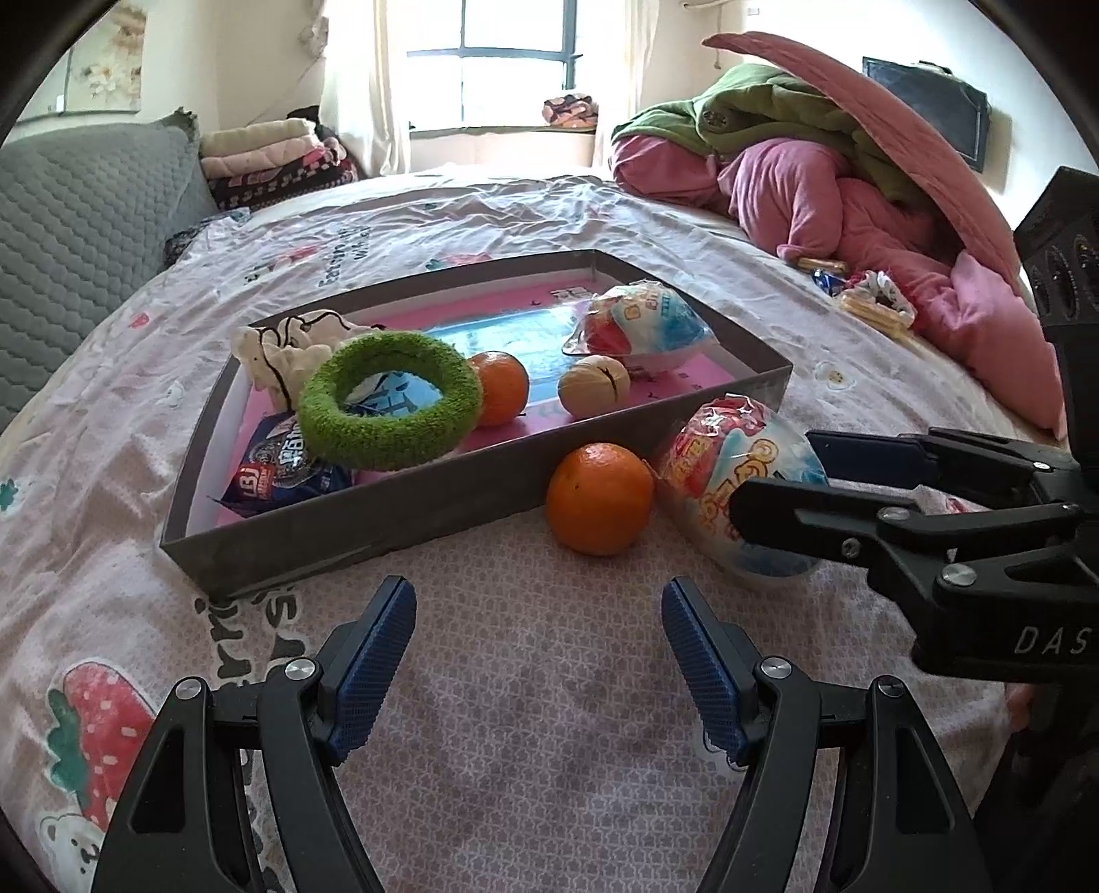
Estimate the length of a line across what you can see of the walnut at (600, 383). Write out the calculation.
Actual size: about 3.3 cm
Edge pixels: (559, 395), (629, 375)
Apparent size = sqrt((629 - 559)^2 + (395 - 375)^2) = 73 px
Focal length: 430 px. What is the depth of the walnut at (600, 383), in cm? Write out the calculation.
Distance from the camera = focal length * actual size / apparent size = 430 * 3.3 / 73 = 19.4 cm
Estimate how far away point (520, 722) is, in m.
0.11
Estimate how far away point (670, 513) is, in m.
0.15
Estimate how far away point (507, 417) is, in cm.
19.1
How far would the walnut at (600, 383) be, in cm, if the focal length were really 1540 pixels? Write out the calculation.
Distance from the camera = focal length * actual size / apparent size = 1540 * 3.3 / 73 = 69.6 cm
